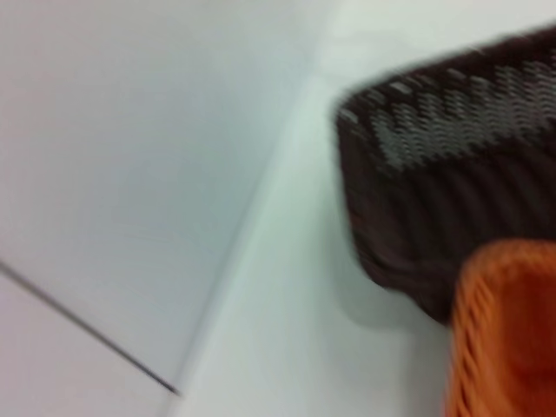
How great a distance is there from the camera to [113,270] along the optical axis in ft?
1.20

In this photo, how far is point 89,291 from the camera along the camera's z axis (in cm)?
34.9

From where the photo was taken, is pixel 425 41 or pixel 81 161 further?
pixel 425 41

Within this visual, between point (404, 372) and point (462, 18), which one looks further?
point (462, 18)

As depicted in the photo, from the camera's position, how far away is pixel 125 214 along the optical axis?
0.37 metres

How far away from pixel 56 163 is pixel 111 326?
4.64 inches

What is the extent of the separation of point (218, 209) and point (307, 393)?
0.18 metres

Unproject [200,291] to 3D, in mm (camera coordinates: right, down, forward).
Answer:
(-63, 71, 464)

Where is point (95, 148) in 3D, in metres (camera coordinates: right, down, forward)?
(-0.118, -0.041, 0.356)

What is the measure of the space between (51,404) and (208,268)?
0.17m

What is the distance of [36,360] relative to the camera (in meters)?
0.32

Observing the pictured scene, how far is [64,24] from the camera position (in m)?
0.33

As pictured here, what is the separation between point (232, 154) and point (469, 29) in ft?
0.93

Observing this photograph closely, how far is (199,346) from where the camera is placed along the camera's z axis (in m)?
0.45

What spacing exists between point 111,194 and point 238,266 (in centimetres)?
15.3

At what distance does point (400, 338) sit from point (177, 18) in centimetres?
29.8

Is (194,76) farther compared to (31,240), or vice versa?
(194,76)

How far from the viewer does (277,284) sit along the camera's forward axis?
45.8 centimetres

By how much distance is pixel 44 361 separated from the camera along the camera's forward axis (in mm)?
328

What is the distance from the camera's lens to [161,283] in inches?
16.27

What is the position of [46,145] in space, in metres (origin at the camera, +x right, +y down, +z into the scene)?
(-0.137, -0.040, 0.324)
